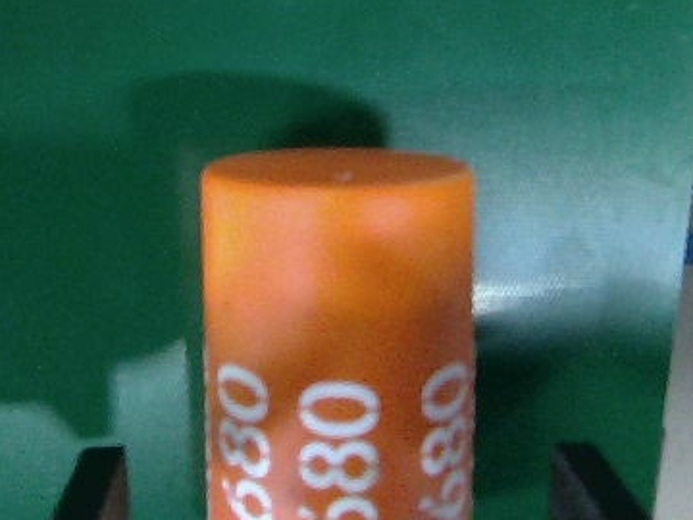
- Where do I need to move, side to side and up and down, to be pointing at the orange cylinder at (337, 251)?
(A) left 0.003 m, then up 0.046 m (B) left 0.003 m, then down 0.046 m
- (A)
